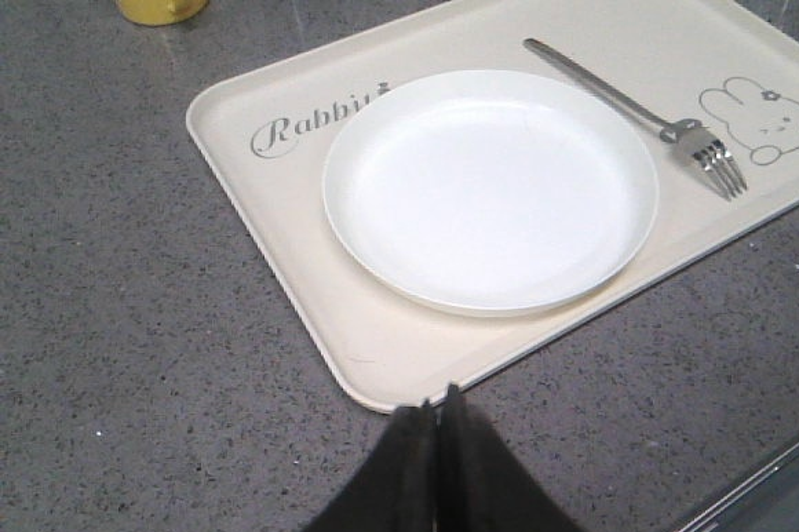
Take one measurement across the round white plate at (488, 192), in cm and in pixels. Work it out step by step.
True size ≈ 18.1 cm
Opposite edges: (324, 192), (657, 192)
Size in the image = 657 - 324 = 333 px
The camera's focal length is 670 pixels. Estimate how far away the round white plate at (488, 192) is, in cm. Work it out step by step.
Distance = focal length × true size / size in the image = 670 × 18.1 / 333 = 36.4 cm
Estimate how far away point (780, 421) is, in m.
0.31
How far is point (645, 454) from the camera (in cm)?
29.9
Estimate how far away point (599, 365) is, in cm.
32.5
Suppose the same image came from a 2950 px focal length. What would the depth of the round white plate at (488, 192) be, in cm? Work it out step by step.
Distance = focal length × true size / size in the image = 2950 × 18.1 / 333 = 160.3 cm
